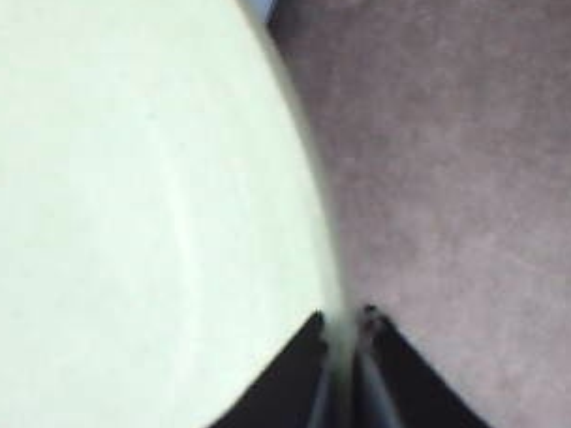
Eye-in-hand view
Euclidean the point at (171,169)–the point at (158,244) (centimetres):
1.6
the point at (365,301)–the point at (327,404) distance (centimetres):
25.0
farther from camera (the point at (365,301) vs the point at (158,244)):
point at (365,301)
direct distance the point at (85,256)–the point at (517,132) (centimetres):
19.1
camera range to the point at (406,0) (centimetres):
33.1
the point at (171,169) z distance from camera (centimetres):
16.1
